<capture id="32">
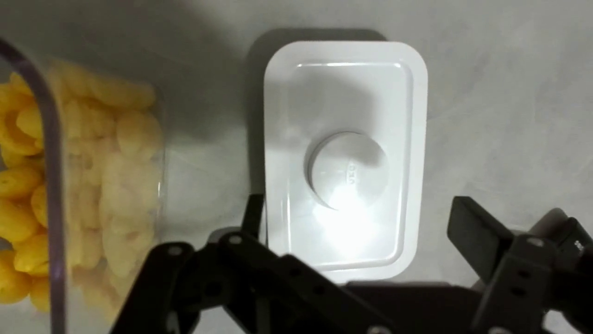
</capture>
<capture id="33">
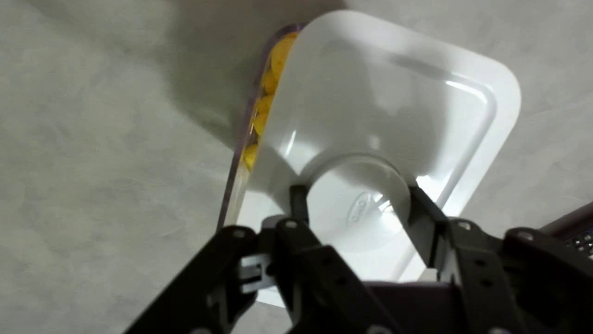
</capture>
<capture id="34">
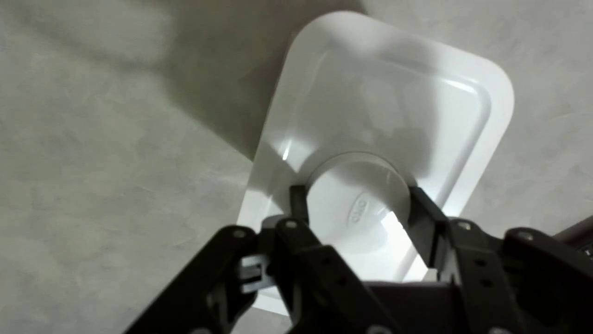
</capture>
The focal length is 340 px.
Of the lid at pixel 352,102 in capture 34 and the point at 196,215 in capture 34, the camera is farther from the point at 196,215 in capture 34.
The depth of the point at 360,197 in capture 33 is 0.166m.
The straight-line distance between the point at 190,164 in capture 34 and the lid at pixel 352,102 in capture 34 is 0.232m.
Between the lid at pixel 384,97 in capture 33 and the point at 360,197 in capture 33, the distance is 0.049m.
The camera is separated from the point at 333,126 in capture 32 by 0.234m.
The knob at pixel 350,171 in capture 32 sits 0.229m from the camera.
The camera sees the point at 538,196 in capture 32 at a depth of 0.296m.
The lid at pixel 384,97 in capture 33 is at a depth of 0.158m.
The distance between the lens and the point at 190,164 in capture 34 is 0.349m.
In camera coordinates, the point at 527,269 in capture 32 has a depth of 0.094m.
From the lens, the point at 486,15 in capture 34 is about 0.297m away.
